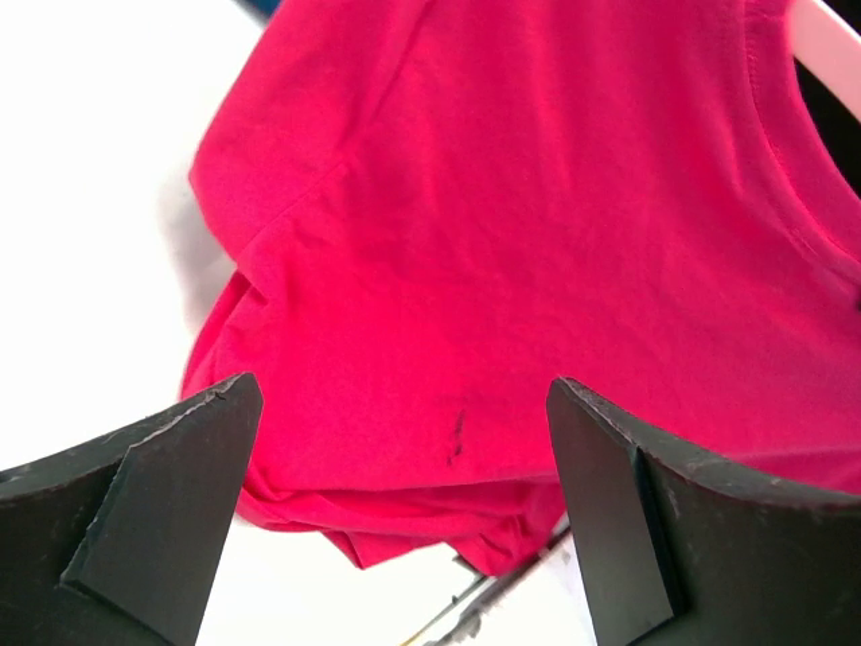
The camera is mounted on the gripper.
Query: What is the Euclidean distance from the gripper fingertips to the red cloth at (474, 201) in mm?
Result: 166 millimeters.
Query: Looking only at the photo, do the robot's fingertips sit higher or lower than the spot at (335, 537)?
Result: Higher.
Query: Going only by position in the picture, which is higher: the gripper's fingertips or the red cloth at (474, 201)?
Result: The red cloth at (474, 201).
